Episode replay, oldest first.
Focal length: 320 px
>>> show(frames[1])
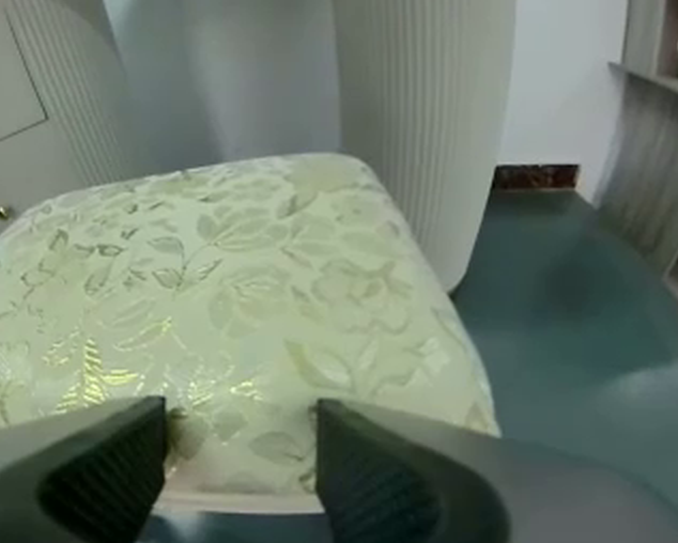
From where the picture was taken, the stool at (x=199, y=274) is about 0.121 m away.
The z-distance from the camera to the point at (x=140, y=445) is 0.074 m.
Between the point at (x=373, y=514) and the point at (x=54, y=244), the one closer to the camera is the point at (x=373, y=514).
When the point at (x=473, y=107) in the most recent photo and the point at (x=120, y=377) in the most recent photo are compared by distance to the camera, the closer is the point at (x=120, y=377) in the most recent photo.
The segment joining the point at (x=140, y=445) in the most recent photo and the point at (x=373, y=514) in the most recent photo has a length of 0.064 m.
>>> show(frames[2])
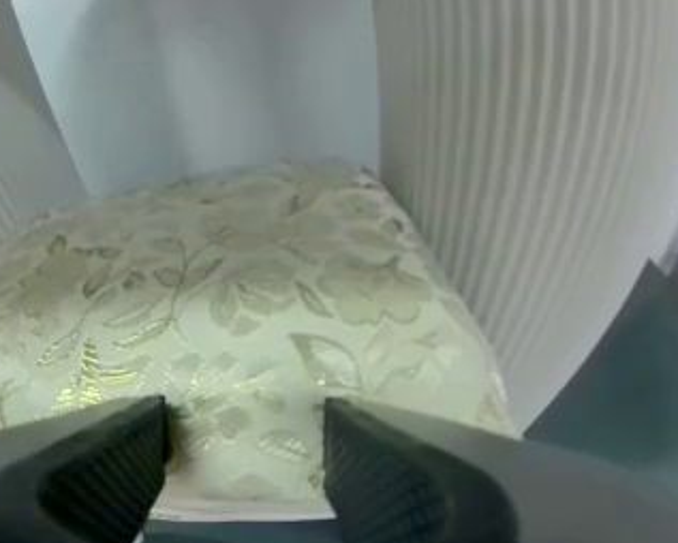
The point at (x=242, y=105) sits 0.536 m from the camera.
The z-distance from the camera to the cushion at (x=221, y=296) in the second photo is 0.125 m.
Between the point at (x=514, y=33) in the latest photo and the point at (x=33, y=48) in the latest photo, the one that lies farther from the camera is the point at (x=33, y=48) in the latest photo.
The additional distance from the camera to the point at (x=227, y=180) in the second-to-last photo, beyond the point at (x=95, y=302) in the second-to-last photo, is 0.052 m.
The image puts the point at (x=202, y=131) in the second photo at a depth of 0.555 m.
